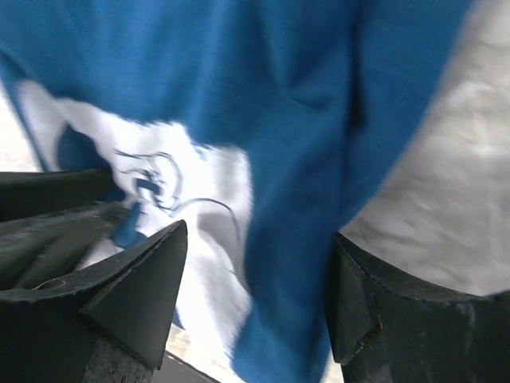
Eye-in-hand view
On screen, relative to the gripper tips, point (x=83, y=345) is lower.
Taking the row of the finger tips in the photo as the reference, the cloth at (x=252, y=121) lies above it.
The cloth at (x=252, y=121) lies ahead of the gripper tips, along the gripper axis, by 1.9 centimetres.
